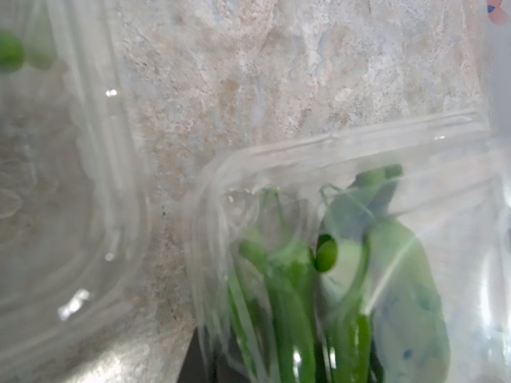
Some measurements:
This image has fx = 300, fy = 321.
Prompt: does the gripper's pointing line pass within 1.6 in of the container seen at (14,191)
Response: No.

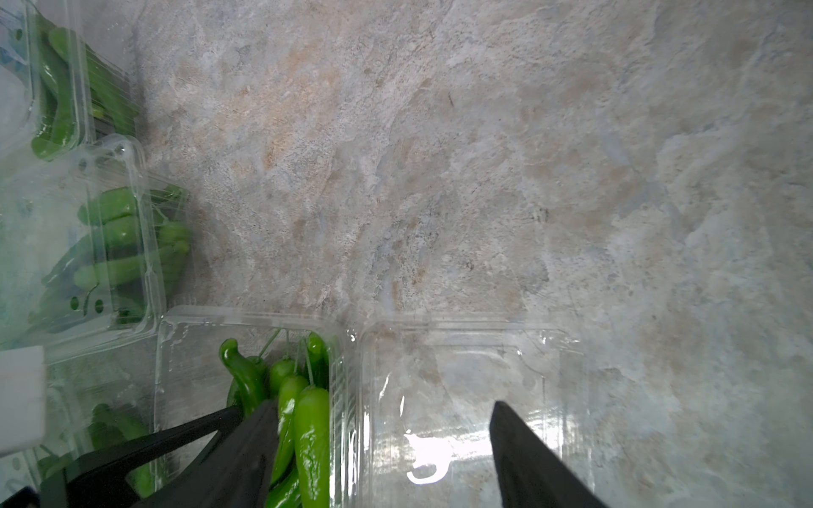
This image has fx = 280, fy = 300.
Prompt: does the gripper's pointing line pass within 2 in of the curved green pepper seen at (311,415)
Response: No.

